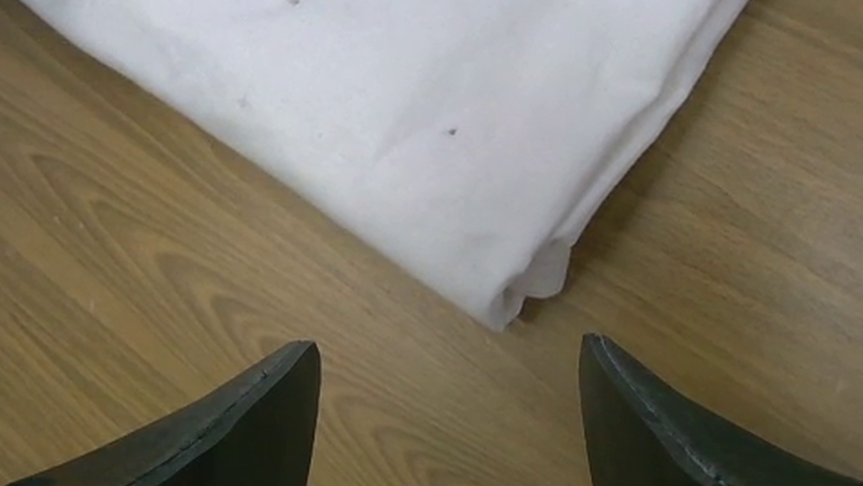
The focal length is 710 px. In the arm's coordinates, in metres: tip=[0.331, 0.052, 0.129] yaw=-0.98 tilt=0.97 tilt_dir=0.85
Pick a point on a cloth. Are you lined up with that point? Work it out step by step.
Cloth: at (446, 24)
Where the gripper would land if it went straight down: (563, 332)
Gap right in the picture ≈ -0.027 m
Gap up in the picture ≈ 0.099 m
Picture right, in the arm's axes = (cos(yaw), sin(yaw)) = (cos(-0.98), sin(-0.98)) = (0.557, -0.830)
Picture up, in the arm's axes = (-sin(yaw), cos(yaw)) = (0.830, 0.557)
Move = gap right * picture right + gap up * picture up = -0.027 * (0.557, -0.830) + 0.099 * (0.830, 0.557) = (0.067, 0.078) m
Target = tip + move = (0.331, 0.052) + (0.067, 0.078) = (0.398, 0.130) m
Distance to move = sqrt(0.067^2 + 0.078^2) = 0.103 m
Lined up (within 0.02 m)? 0.103 >= 0.02, so no
